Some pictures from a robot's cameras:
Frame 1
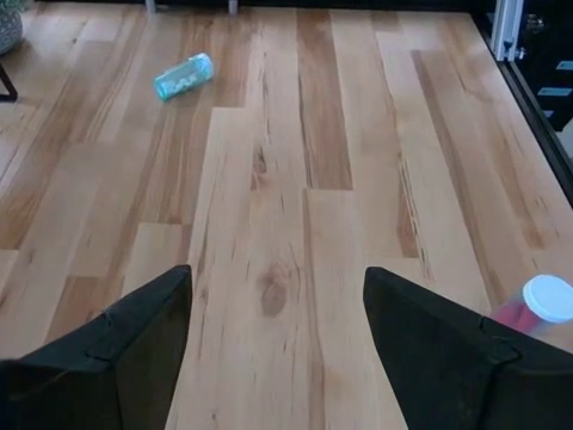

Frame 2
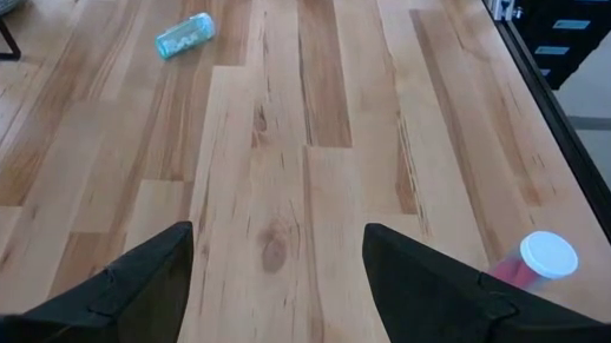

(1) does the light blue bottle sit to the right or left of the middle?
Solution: Left
